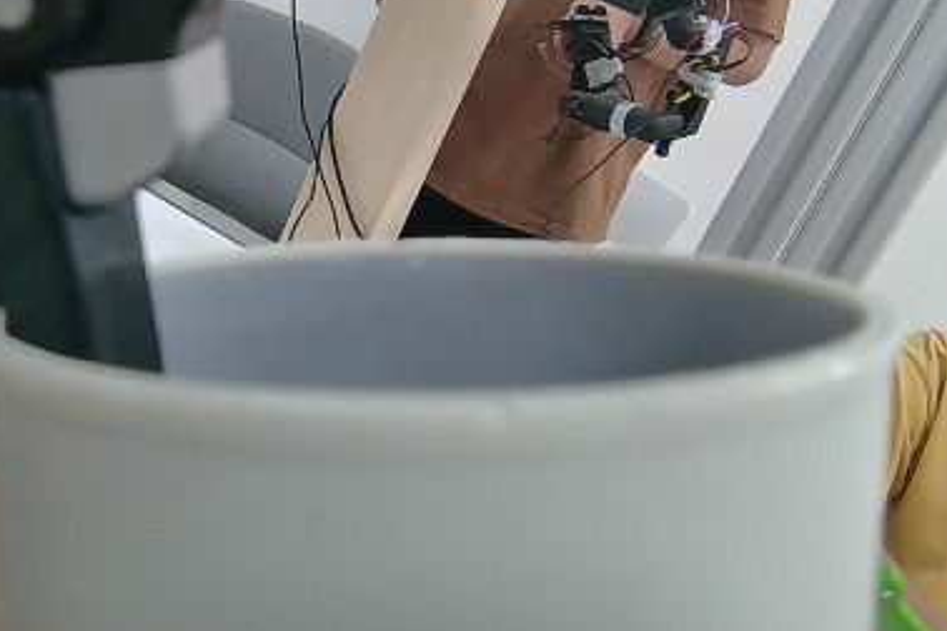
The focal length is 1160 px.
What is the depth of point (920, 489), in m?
1.212
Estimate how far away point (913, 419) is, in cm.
124.0
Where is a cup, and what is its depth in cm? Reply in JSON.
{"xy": [469, 554], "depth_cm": 7.2}
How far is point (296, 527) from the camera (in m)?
0.074
